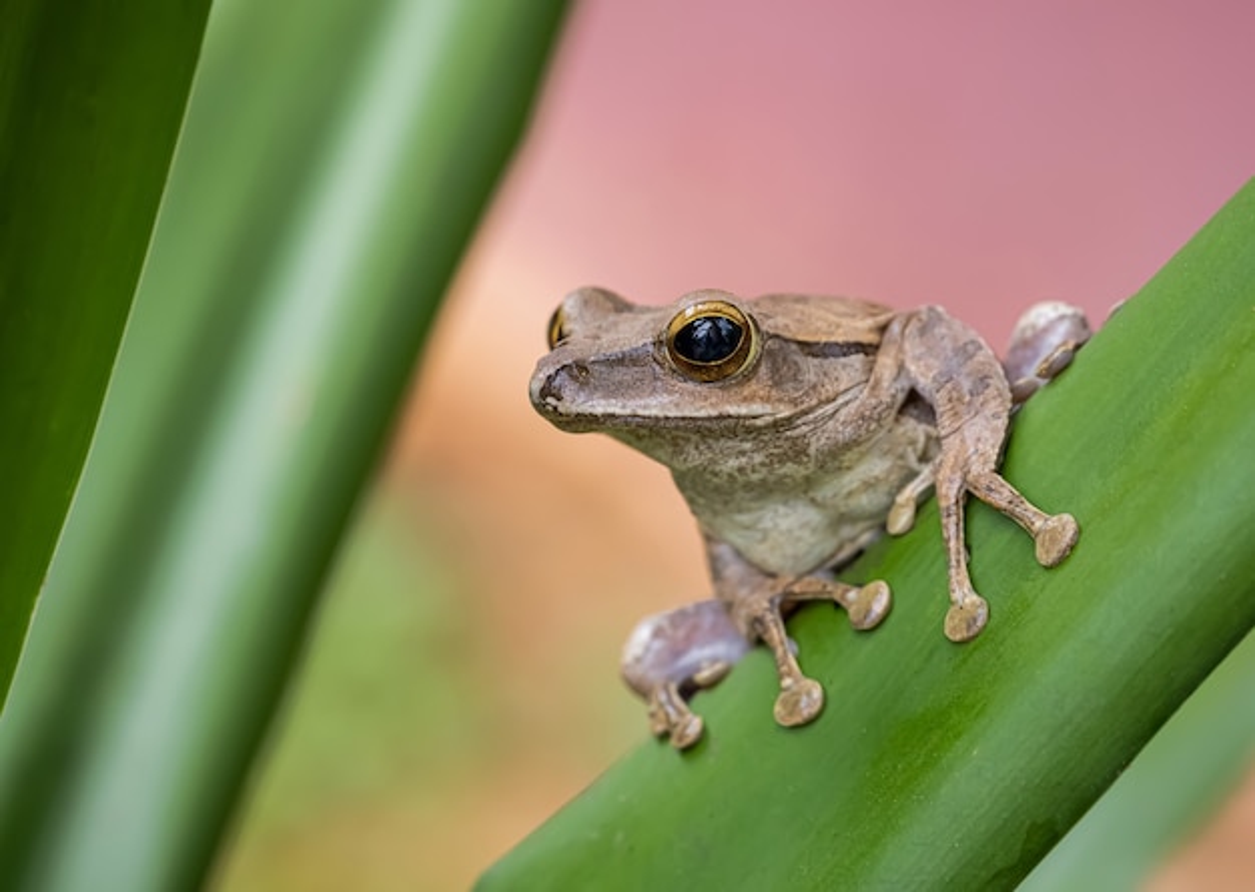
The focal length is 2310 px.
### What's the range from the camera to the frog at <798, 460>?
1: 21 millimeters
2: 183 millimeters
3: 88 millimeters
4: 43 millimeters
2

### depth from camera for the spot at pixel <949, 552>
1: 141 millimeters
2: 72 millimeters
1

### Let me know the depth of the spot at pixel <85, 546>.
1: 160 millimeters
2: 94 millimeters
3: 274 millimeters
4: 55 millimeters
1

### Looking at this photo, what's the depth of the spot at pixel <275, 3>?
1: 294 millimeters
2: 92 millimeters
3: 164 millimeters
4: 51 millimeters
3

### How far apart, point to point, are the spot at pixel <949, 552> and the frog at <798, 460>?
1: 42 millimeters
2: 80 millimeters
1

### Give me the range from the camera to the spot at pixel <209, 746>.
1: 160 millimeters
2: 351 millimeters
1

